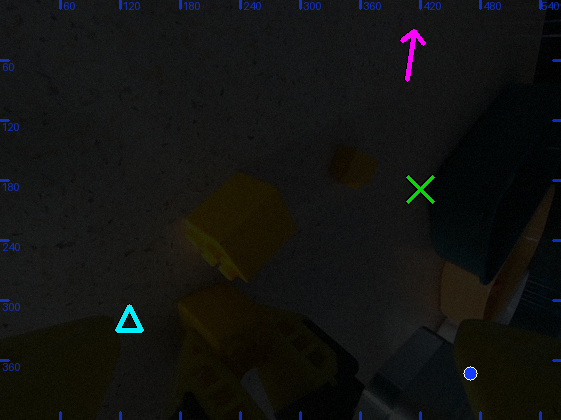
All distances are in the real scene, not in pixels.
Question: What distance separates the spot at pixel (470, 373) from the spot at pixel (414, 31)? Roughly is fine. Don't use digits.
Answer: Two hundred forty-one millimetres

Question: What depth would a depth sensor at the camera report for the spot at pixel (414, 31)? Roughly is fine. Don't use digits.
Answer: Two hundred forty-eight millimetres

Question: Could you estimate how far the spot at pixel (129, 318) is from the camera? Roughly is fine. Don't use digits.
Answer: One hundred sixty-four millimetres

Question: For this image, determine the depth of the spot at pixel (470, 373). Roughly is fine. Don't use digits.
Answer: Eighty-six millimetres

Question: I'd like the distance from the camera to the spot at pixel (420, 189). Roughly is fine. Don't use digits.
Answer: Three hundred forty-two millimetres

